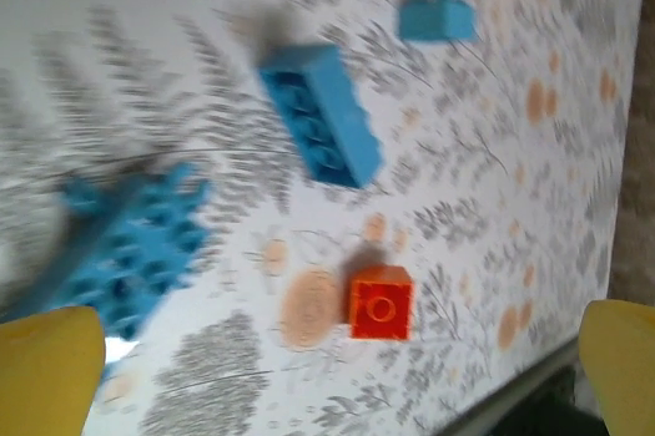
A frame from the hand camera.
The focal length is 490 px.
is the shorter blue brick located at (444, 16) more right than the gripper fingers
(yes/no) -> yes
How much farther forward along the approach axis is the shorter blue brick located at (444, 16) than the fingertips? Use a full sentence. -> The axial distance from the jaws to the shorter blue brick located at (444, 16) is 18.5 centimetres.
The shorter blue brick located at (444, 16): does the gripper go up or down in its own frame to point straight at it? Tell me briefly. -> It's up in the gripper's frame.
